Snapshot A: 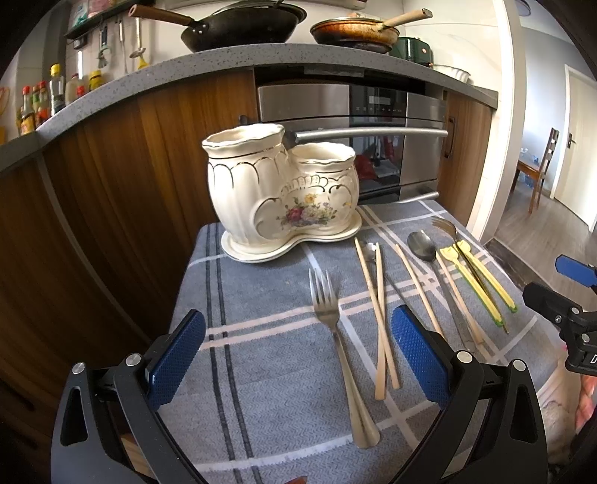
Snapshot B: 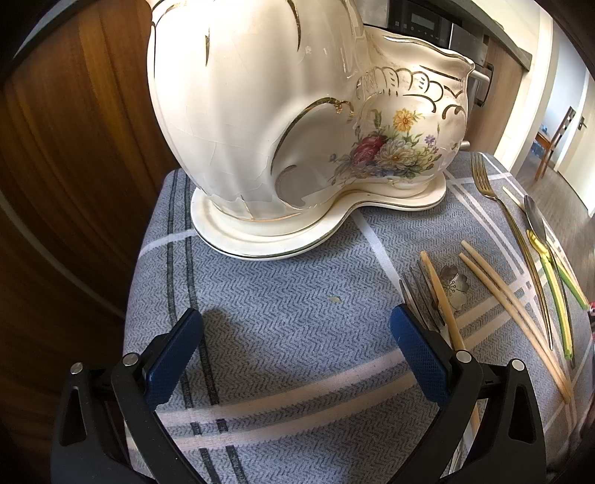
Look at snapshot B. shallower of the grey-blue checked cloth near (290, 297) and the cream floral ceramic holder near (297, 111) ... cream floral ceramic holder
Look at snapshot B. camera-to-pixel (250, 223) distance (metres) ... 0.112
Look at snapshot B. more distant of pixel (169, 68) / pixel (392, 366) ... pixel (392, 366)
